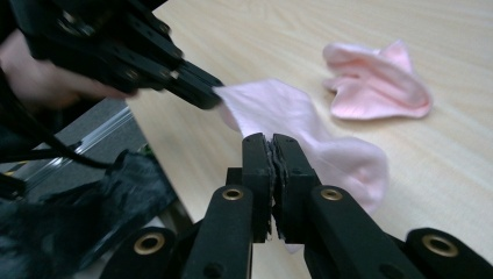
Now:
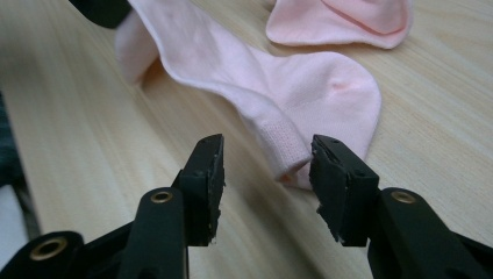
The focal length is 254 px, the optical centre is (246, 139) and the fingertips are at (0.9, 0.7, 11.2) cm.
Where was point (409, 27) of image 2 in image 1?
[432, 102]
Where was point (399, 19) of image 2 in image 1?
[423, 98]
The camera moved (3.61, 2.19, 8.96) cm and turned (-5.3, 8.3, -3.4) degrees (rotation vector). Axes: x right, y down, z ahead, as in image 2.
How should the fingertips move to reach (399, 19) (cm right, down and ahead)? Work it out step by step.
Match in image 1: (423, 98)
Lens distortion: small
Corrected for the turn = (423, 98) rotated by (5.3, -8.3, 3.4) degrees = (378, 87)
Parallax in y = 87 − 19 = 68 px
Pixels from centre = 87 − 139 = -52 px
Depth = (focal length × move down − pixels from centre × move ahead) ÷ parallax = (254 × 2.19 − (-52) × 8.96) ÷ 68 = (556.26 − (-465.92)) ÷ 68 = 1022.18 ÷ 68 = 15.0 cm
Right of the camera ≈ 9.2 cm
Down from the camera ≈ -7.2 cm
Offset = (right, down, depth) − fingertips = (9.2, -7.2, 15.0) − (0.9, 0.7, 11.2) = (8.3, -7.9, 3.8) cm
Would the fingertips close on that exact spot? no
